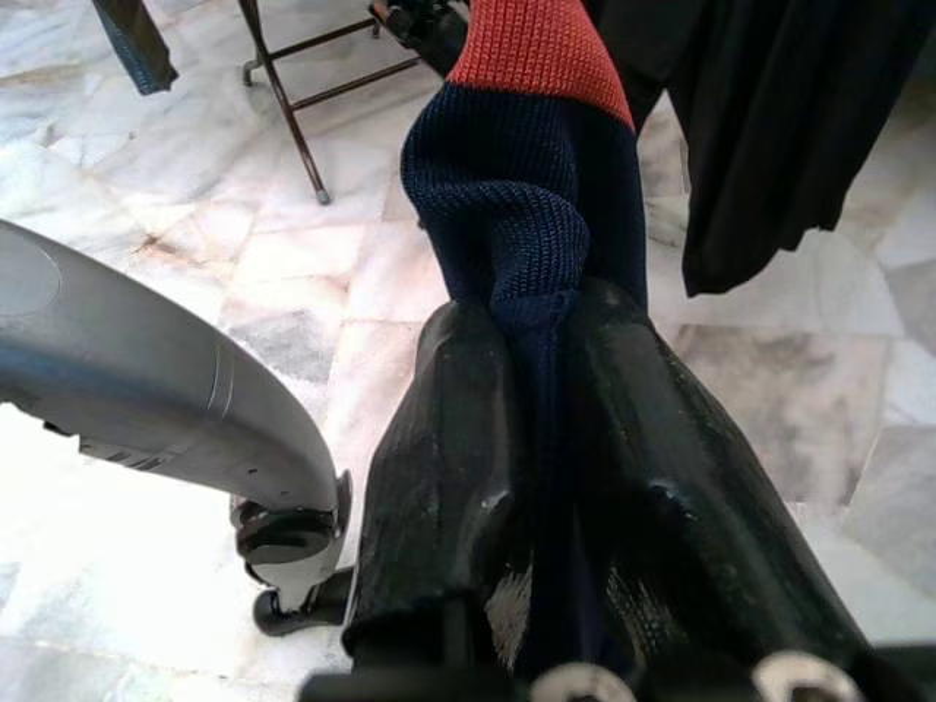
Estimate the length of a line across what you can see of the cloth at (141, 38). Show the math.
Actual size ≈ 7.5 cm
Edge pixels: (115, 52), (158, 30)
Apparent size = √((158 − 115)² + (52 − 30)²) = 48 px
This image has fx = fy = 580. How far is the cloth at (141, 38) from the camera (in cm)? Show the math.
Depth = focal length × actual size ÷ apparent size = 580 × 7.5 ÷ 48 = 90.6 cm
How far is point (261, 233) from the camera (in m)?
1.095
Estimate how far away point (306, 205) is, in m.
1.128
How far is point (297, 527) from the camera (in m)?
0.432
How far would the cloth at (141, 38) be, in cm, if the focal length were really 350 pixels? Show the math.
Depth = focal length × actual size ÷ apparent size = 350 × 7.5 ÷ 48 = 54.7 cm
